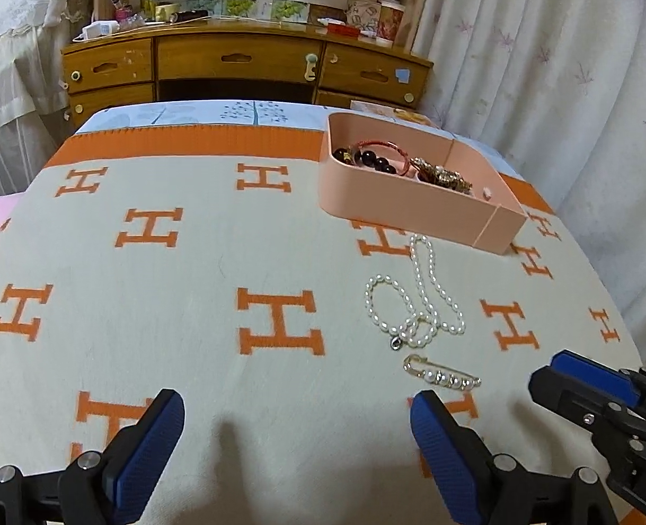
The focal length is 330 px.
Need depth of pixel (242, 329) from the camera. 16.9 cm
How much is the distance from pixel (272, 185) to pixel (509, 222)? 20.5 cm
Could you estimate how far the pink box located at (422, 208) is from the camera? 24.6 cm
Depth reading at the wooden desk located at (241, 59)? 81.4 cm
